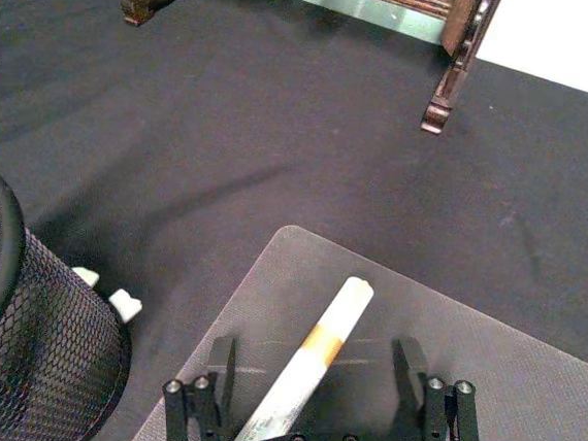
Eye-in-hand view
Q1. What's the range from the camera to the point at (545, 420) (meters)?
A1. roughly 0.168 meters

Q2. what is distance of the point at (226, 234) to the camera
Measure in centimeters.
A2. roughly 21.8 centimeters

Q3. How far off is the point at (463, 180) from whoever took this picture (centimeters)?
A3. roughly 24.1 centimeters

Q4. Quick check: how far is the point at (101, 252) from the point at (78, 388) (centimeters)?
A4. roughly 8.1 centimeters

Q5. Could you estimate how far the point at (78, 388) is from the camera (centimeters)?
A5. roughly 14.7 centimeters

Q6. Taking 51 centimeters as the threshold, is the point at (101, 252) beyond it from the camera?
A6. no

